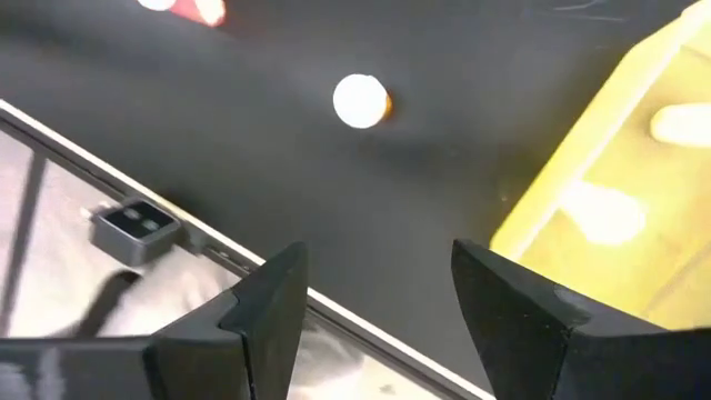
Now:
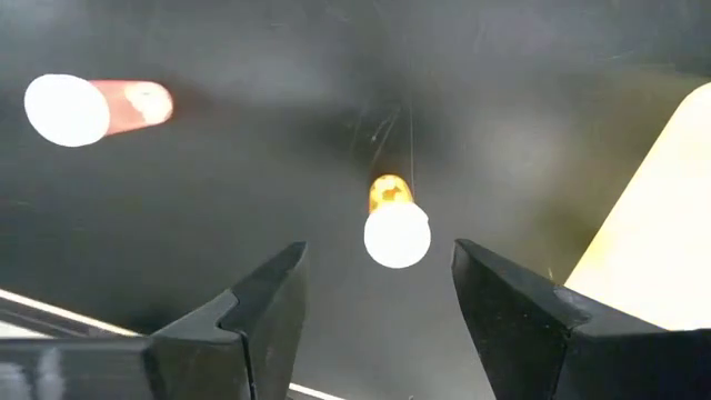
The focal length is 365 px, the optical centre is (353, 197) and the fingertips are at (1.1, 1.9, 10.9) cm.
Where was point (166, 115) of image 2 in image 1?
[217, 19]
